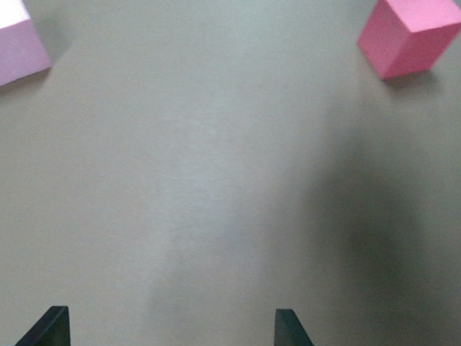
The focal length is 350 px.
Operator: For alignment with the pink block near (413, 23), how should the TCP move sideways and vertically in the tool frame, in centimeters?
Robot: 21.1 cm right and 20.5 cm up.
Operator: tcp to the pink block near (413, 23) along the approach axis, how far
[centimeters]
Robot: Roughly 17.4 cm ahead of the tips.
